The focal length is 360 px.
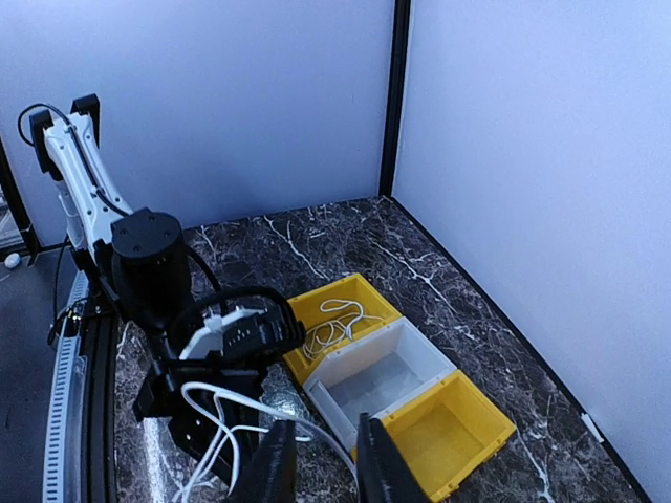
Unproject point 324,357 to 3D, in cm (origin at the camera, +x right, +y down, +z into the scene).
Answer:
(-0.2, 14.5, 47.9)

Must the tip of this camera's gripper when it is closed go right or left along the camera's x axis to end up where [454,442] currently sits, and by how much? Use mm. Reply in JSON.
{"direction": "right", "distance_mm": 182}

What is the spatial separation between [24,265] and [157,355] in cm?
78.4

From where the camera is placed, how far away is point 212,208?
0.90 meters

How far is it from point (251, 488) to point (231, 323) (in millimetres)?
167

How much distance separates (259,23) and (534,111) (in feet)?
1.94

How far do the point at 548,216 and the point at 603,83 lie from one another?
24.2 cm

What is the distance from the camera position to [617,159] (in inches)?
14.92

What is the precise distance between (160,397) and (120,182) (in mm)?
721

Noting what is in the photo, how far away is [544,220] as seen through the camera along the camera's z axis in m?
0.54

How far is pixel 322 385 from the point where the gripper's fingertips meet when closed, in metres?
0.41

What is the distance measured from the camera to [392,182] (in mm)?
1032

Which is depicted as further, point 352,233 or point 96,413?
point 352,233

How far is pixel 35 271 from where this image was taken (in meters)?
0.69

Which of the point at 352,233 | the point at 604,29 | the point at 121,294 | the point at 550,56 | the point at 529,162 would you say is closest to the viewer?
the point at 121,294

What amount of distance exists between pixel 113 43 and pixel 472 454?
0.99 metres

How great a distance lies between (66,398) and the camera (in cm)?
45.0

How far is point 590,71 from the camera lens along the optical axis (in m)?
0.38

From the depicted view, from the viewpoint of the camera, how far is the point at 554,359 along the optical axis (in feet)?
1.80

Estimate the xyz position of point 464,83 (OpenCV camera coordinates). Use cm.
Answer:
(28.6, -34.7, 64.4)

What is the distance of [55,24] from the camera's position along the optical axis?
0.50 meters

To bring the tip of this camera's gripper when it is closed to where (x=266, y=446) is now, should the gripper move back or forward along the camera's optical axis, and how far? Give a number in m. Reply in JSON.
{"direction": "back", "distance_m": 0.017}

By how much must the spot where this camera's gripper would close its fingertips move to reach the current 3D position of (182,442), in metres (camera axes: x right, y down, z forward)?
(-0.106, 0.090, 0.134)

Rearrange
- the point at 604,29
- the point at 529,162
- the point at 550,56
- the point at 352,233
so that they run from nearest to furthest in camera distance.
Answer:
the point at 604,29
the point at 550,56
the point at 529,162
the point at 352,233

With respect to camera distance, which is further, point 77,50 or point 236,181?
point 236,181

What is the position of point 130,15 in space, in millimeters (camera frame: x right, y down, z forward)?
(-409, -497, 562)

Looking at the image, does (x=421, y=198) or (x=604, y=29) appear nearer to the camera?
(x=604, y=29)
